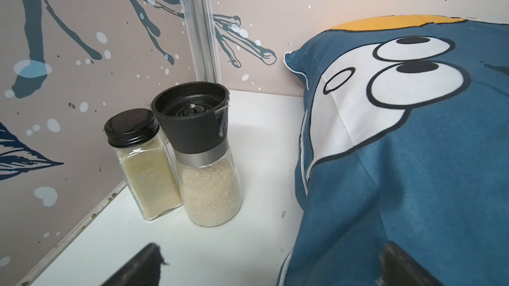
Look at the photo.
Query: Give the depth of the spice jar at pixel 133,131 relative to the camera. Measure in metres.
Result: 0.185 metres
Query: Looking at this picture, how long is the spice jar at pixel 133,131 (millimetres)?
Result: 105 millimetres
